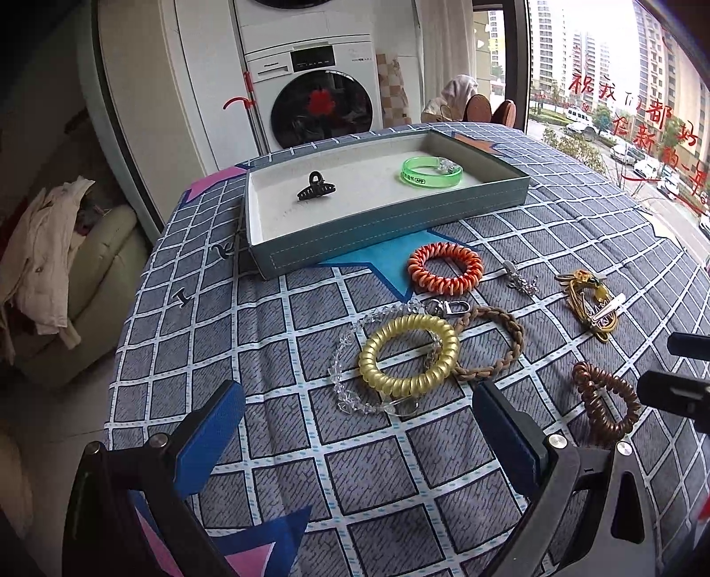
Estimate the distance between the camera and the spot at <169, 294>. Measure in millimetres. Answer: 228 mm
Estimate the distance between the camera and the spot at <434, 343>. Measure in millimetres. Answer: 154 mm
Estimate the distance between the camera and the spot at <365, 506>. Measure in millimetres. Answer: 103 mm
